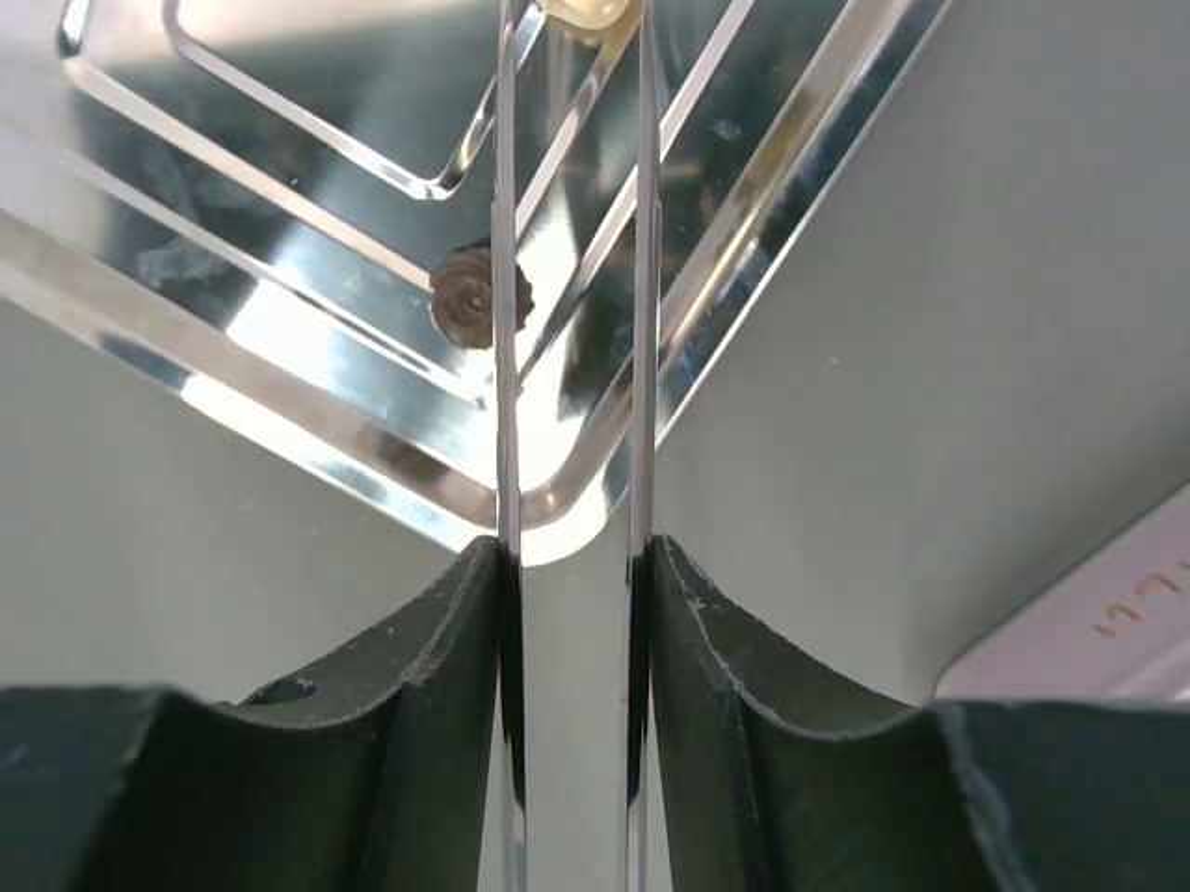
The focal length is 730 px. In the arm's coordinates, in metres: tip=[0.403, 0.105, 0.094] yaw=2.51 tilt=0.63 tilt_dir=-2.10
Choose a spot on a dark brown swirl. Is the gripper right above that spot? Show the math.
Dark brown swirl: at (460, 301)
Spot straight below the gripper: (597, 461)
Gap right in the image ≈ -0.039 m
Gap up in the image ≈ 0.046 m
Image right, in the arm's axes = (cos(yaw), sin(yaw)) = (cos(2.51), sin(2.51)) = (-0.807, 0.590)
Image up, in the arm's axes = (-sin(yaw), cos(yaw)) = (-0.590, -0.807)
Move = gap right × image right + gap up × image up = -0.039 × (-0.807, 0.590) + 0.046 × (-0.590, -0.807) = (0.004, -0.060) m
Target = tip + move = (0.403, 0.105) + (0.004, -0.060) = (0.407, 0.045) m
Distance to move = √(0.004² + (-0.060)²) = 0.060 m
Lined up (within 0.02 m)? 0.060 ≥ 0.02, so no
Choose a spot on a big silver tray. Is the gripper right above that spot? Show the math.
Big silver tray: at (242, 181)
Spot straight below the gripper: (597, 461)
Gap right in the image ≈ -0.101 m
Gap up in the image ≈ 0.079 m
Image right, in the arm's axes = (cos(yaw), sin(yaw)) = (cos(2.51), sin(2.51)) = (-0.807, 0.590)
Image up, in the arm's axes = (-sin(yaw), cos(yaw)) = (-0.590, -0.807)
Move = gap right × image right + gap up × image up = -0.101 × (-0.807, 0.590) + 0.079 × (-0.590, -0.807) = (0.035, -0.123) m
Target = tip + move = (0.403, 0.105) + (0.035, -0.123) = (0.438, -0.018) m
Distance to move = √(0.035² + (-0.123)²) = 0.128 m
Lined up (within 0.02 m)? 0.128 ≥ 0.02, so no
